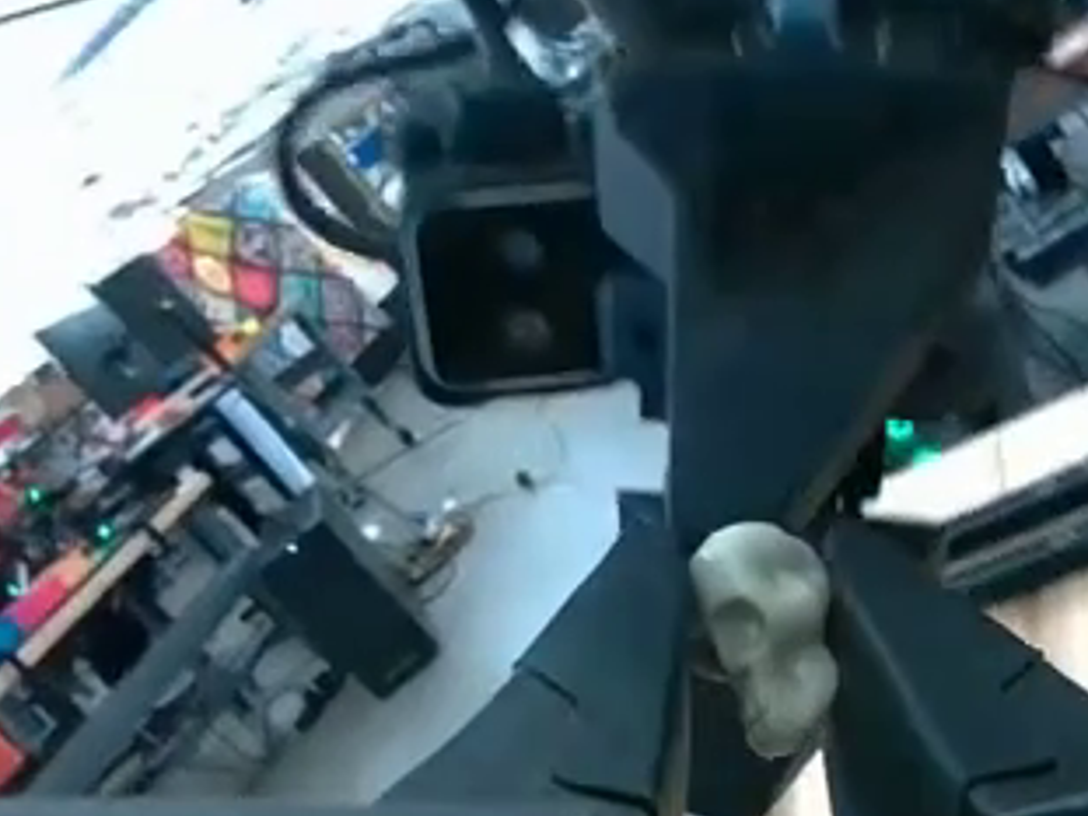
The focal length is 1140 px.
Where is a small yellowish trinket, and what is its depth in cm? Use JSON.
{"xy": [760, 632], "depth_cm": 9.5}
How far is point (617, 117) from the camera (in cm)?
16.8
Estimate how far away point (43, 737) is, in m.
3.17
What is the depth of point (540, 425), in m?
4.82
